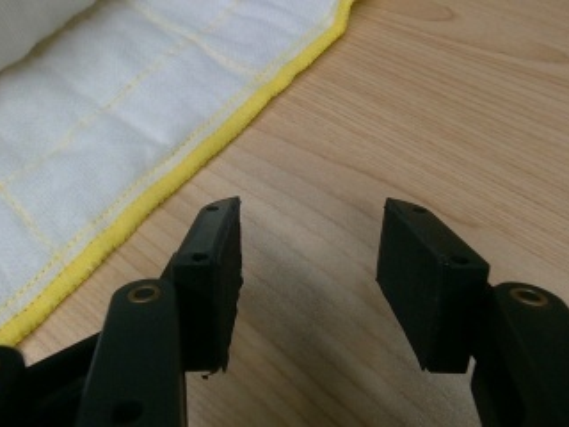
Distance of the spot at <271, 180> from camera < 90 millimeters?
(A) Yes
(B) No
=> (B)
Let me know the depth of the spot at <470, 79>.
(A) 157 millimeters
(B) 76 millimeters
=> (A)
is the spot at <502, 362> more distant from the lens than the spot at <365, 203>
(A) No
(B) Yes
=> (A)
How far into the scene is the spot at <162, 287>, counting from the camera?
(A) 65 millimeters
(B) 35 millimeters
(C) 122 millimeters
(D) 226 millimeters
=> (A)
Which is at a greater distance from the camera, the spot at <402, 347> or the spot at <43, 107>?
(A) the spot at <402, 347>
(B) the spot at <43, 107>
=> (B)
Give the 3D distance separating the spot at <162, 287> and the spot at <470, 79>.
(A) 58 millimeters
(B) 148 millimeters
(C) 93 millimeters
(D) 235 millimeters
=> (B)
